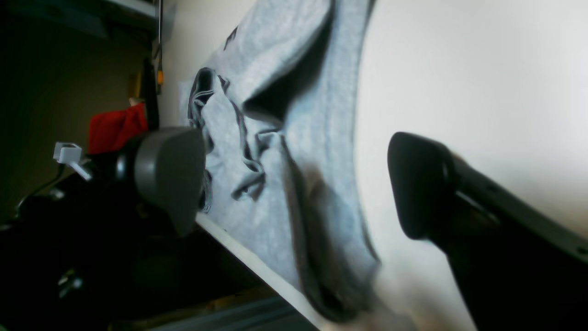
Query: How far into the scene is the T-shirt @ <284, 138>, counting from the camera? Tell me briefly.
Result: 197mm from the camera.
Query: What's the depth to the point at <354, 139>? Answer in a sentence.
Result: I'd say 137mm.
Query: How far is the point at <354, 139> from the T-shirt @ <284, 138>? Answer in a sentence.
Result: I'd say 73mm.
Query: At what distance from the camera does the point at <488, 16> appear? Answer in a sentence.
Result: I'd estimate 85mm.
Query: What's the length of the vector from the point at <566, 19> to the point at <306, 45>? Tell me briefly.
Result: Estimated: 117mm.
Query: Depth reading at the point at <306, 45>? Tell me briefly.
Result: Depth: 157mm.
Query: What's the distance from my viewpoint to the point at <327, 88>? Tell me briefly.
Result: Depth: 154mm.
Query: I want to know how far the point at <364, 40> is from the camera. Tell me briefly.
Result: Close to 130mm.
